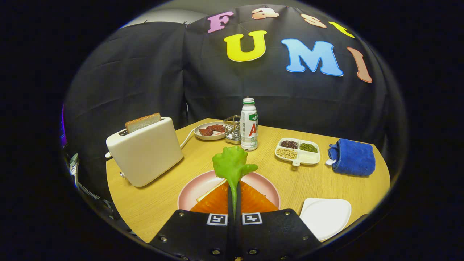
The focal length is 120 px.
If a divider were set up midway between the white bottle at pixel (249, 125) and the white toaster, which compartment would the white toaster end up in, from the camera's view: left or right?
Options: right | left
left
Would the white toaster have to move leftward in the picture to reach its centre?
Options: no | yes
no
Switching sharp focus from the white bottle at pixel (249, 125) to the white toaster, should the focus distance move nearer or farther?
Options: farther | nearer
nearer
